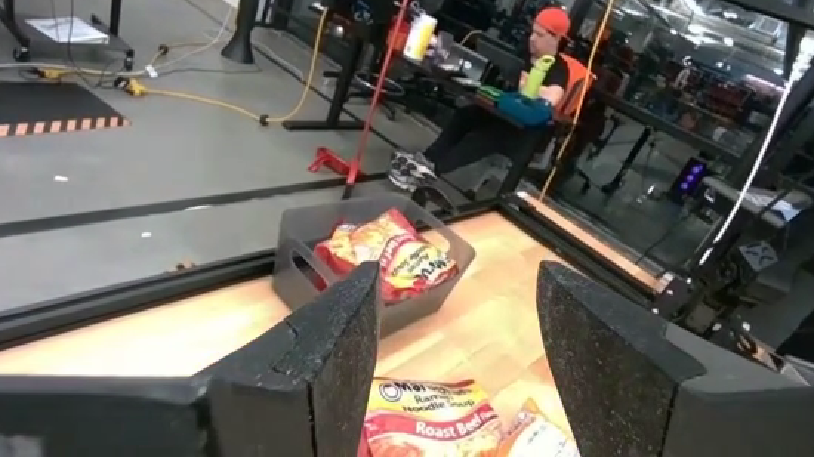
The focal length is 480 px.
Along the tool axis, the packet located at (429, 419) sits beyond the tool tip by 0.198 meters.
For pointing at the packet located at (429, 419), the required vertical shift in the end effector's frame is down.
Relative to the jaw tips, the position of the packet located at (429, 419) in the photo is lower.
